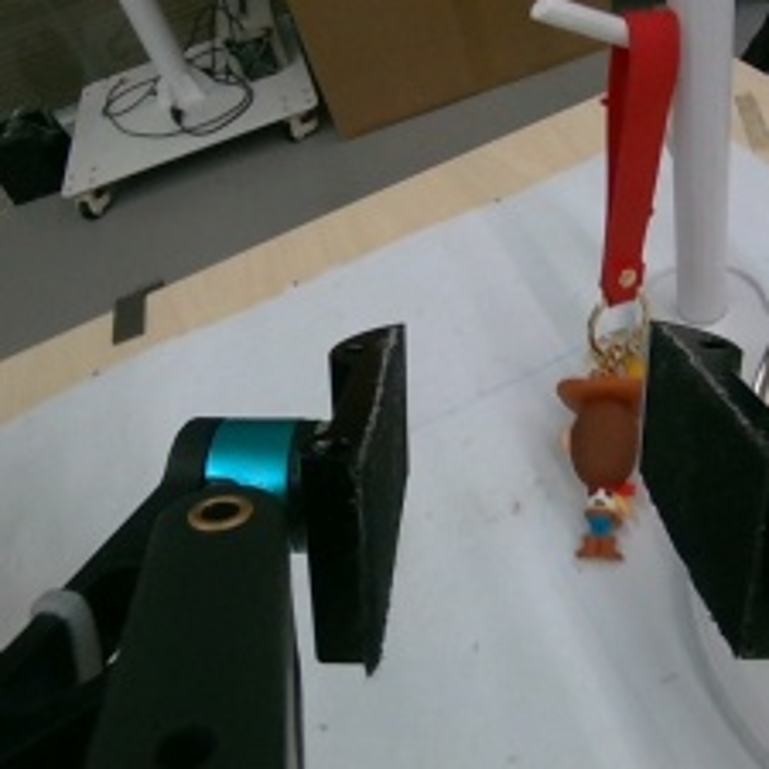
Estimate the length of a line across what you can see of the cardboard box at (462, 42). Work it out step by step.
Real span ≈ 66.9 cm
Opposite edges: (305, 42), (589, 42)
Span in the image = 589 - 305 = 284 px
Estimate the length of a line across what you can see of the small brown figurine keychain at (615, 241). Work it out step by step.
Real span ≈ 18.5 cm
Opposite edges: (585, 554), (638, 13)
Span in the image = sqrt((638 - 585)^2 + (554 - 13)^2) = 544 px
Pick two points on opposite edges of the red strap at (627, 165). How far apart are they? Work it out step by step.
Real span ≈ 10.3 cm
Opposite edges: (605, 298), (653, 11)
Span in the image = sqrt((653 - 605)^2 + (298 - 11)^2) = 291 px
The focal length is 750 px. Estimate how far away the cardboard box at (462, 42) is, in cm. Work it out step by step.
Depth = focal length * real span / span in the image = 750 * 66.9 / 284 = 176.7 cm
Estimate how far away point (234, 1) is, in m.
2.029
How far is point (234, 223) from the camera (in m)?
1.663
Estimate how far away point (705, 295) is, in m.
0.312
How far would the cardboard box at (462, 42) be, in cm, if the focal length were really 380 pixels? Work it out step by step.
Depth = focal length * real span / span in the image = 380 * 66.9 / 284 = 89.5 cm
